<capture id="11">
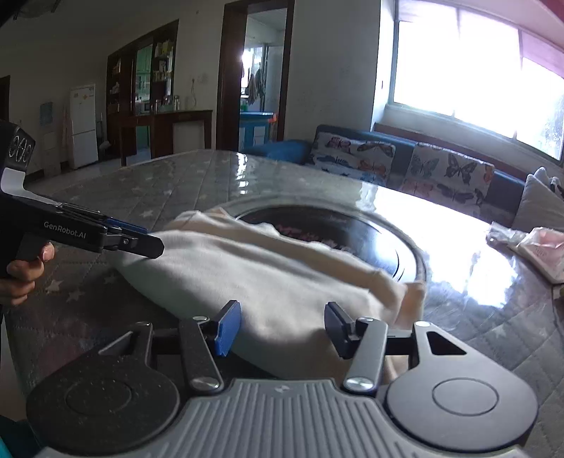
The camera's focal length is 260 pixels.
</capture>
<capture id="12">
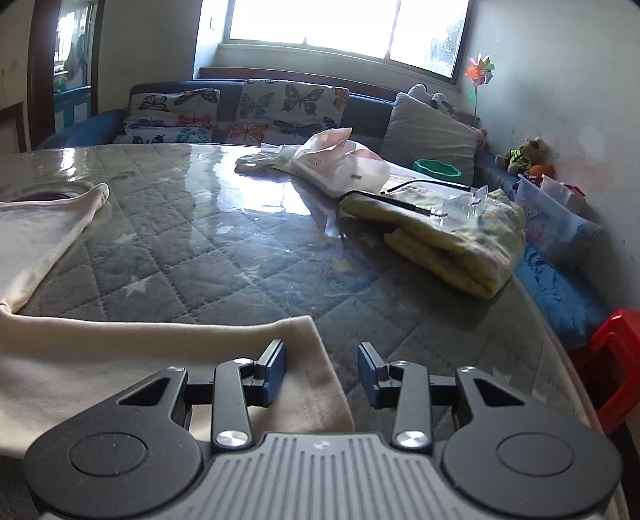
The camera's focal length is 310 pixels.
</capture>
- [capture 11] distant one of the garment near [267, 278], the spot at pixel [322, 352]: garment near [267, 278]
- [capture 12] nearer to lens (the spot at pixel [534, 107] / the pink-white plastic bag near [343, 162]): pink-white plastic bag near [343, 162]
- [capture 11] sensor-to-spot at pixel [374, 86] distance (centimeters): 169
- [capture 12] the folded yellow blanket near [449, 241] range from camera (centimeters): 25
